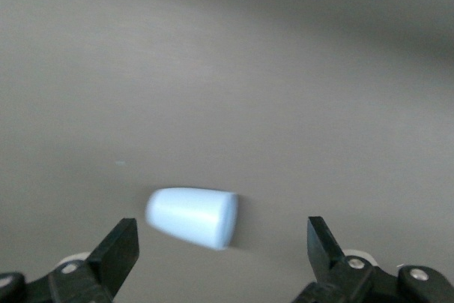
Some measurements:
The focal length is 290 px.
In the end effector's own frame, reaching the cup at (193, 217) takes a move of 5.6 centimetres to the left, 8.1 centimetres down and 22.3 centimetres forward.
